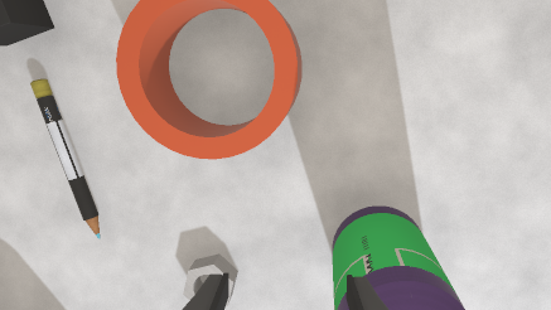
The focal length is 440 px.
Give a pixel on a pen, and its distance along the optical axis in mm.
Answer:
[66,153], 304 mm

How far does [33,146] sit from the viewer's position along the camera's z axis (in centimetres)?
31.7

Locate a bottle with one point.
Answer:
(401, 286)

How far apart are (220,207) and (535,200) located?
21.5cm

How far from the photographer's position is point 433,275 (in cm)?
20.7

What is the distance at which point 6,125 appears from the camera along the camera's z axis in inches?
12.41

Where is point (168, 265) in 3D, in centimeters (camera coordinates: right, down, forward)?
(-7.7, 8.0, 32.5)

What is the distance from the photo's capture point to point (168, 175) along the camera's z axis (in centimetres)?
31.0

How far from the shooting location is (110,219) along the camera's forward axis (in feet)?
1.057

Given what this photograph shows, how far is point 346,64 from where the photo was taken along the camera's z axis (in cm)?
28.0

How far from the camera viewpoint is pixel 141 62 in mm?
250

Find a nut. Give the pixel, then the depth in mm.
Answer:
(208, 267), 303 mm

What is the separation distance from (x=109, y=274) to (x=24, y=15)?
0.604 feet

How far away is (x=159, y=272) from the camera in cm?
32.7

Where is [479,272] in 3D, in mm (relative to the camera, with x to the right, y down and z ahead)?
(143, 82, 300)
